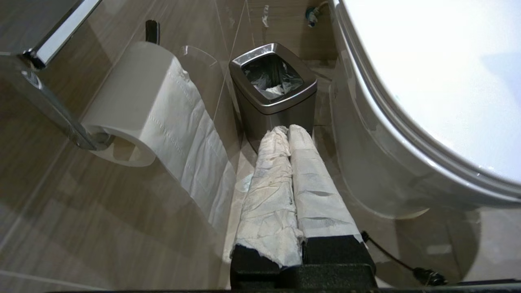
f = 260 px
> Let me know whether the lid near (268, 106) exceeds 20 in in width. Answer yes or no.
No
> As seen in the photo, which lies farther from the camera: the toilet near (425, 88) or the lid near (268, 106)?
The lid, by depth.
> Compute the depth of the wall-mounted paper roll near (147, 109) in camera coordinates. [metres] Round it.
0.23 m or so.
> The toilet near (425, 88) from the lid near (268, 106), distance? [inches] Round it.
That's roughly 13 in.
